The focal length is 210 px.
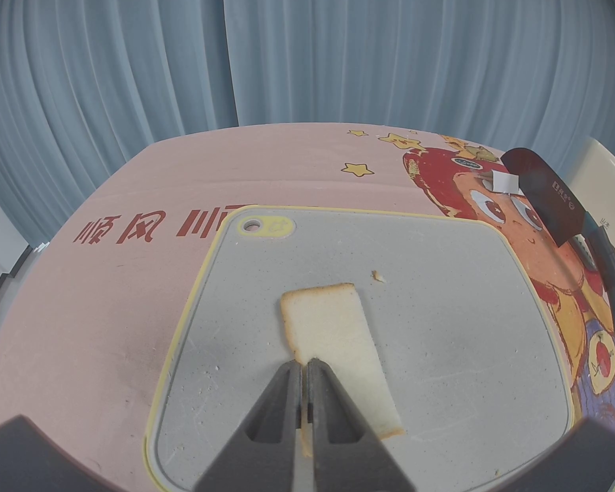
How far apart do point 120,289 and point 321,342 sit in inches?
6.04

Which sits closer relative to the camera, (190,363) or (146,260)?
(190,363)

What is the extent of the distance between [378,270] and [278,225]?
83 mm

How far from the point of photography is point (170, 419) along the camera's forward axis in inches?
2.61

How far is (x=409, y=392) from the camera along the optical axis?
7.8cm

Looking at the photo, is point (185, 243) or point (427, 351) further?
point (185, 243)

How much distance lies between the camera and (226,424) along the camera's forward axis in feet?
0.225

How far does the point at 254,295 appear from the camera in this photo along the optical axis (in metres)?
0.118

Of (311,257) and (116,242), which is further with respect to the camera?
(116,242)

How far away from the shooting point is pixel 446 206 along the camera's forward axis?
0.634ft

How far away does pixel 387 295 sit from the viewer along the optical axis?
0.118 m

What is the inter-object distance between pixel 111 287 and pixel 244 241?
117 mm

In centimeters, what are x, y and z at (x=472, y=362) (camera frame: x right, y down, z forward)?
(9.2, 6.2, 8.5)

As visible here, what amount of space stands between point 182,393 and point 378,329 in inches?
4.22

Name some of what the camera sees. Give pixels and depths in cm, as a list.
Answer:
- cutting board (455, 312): 10.7 cm

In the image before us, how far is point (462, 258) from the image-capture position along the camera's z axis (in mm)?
139

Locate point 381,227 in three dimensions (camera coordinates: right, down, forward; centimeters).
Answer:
(5.9, -1.5, 16.1)

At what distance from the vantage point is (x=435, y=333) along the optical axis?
0.099 meters
